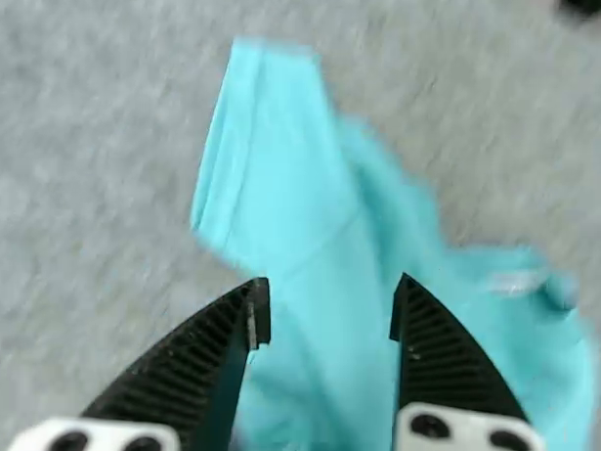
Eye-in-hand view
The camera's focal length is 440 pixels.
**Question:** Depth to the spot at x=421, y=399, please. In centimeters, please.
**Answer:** 8.3 cm

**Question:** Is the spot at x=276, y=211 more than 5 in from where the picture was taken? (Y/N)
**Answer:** Y

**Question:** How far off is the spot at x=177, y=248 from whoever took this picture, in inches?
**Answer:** 8.2 in

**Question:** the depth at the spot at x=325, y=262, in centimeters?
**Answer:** 21.4 cm

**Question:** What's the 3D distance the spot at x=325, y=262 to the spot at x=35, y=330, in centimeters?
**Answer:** 13.5 cm

